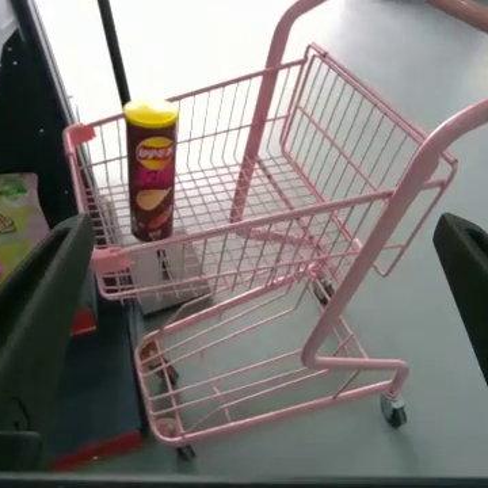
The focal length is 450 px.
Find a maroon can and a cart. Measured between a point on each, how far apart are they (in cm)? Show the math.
Maroon can: pixel (151, 171), depth ≈ 60.2 cm
Cart: pixel (433, 149), depth ≈ 48.4 cm
Difference across the image ≈ 32.6 cm
Depth difference = 60.2 − 48.4 = 11.8 cm
Total distance = √(difference across the image² + depth difference²) = √(32.6² + 11.8²) = 34.7 cm
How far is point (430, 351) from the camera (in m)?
1.239
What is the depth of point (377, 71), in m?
2.451
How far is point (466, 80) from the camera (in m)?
2.382
